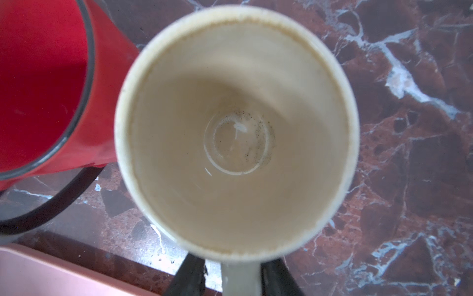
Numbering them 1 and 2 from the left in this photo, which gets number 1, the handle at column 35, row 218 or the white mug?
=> the handle
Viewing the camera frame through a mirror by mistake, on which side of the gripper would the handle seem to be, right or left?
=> right
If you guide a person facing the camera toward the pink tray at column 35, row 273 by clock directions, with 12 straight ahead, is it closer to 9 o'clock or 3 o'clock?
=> 3 o'clock
